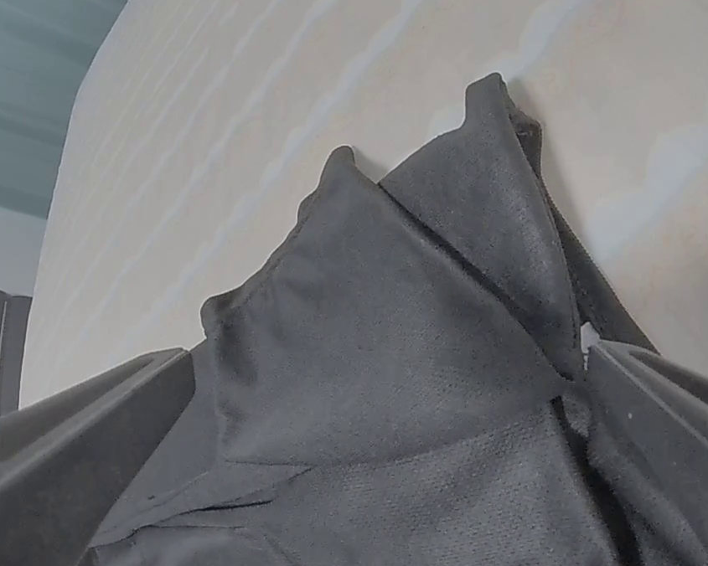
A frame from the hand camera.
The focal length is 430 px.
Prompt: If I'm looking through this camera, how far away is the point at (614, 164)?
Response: 124 mm

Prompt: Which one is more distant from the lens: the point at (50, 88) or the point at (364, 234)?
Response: the point at (50, 88)

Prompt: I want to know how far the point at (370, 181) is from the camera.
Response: 185 mm

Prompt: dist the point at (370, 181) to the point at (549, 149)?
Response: 77 mm

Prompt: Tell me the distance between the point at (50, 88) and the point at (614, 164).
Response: 2184 mm

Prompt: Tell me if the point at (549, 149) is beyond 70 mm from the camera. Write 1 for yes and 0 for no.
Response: 1

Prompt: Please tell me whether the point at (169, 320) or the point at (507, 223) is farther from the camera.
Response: the point at (169, 320)

